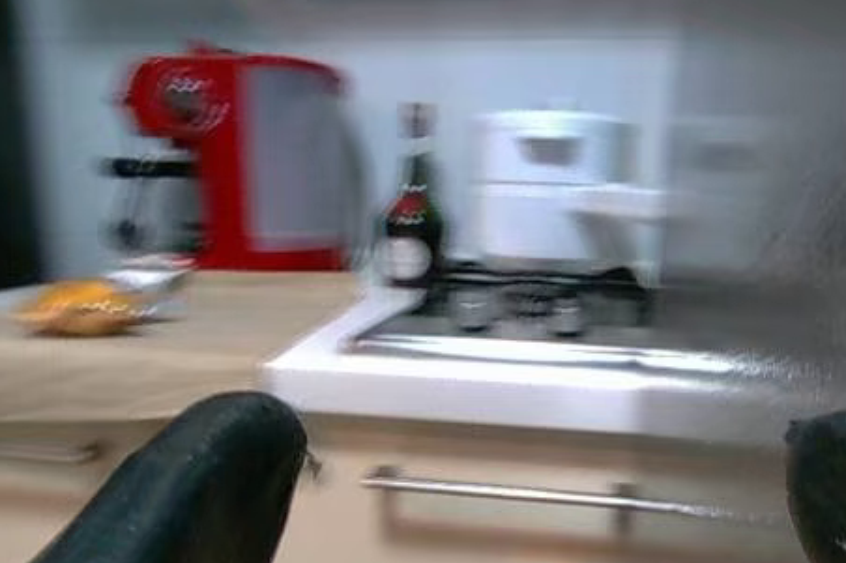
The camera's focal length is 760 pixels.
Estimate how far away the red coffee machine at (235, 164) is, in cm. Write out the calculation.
Actual size ≈ 24.2 cm
Opposite edges: (232, 267), (240, 54)
Size in the image = √((240 - 232)² + (267 - 54)²) = 213 px
Distance from the camera = focal length · actual size / size in the image = 760 · 24.2 / 213 = 86.3 cm
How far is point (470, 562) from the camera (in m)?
0.582
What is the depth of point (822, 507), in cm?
9.4
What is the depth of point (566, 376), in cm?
53.4
